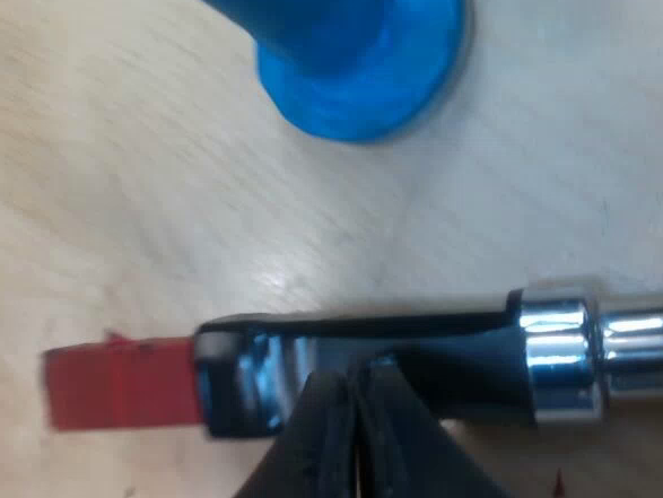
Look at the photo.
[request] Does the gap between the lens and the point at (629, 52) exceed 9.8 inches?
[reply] no
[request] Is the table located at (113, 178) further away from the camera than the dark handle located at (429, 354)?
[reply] yes
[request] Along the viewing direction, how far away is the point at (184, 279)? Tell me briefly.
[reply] Around 7.2 inches.
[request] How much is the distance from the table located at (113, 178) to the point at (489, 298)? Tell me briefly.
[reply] Around 4.4 inches, point to point.
